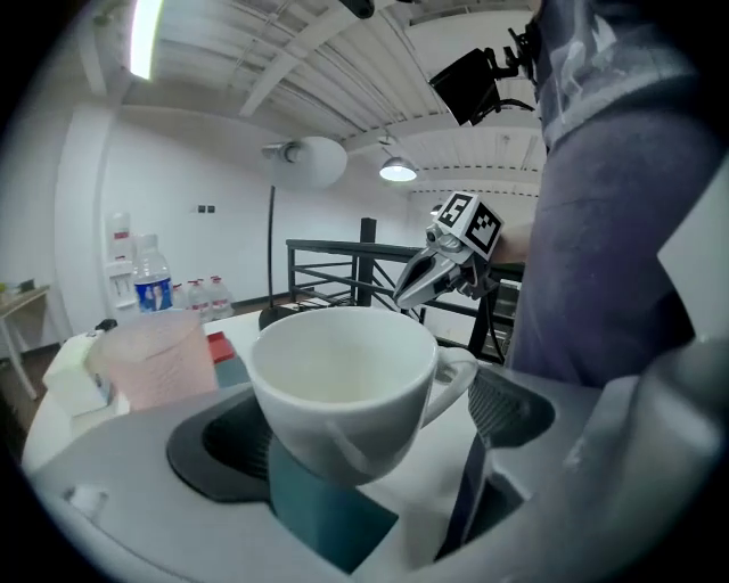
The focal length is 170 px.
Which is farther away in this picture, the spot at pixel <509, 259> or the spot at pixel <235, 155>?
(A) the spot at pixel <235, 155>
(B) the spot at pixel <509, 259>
A
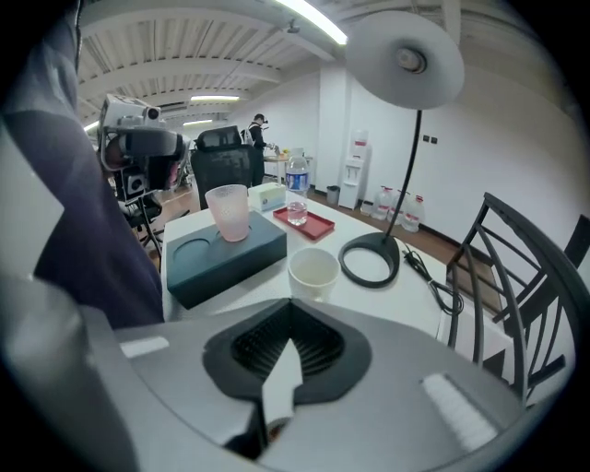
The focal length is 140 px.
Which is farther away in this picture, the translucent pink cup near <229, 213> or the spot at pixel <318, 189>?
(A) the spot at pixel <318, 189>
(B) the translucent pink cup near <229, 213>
A
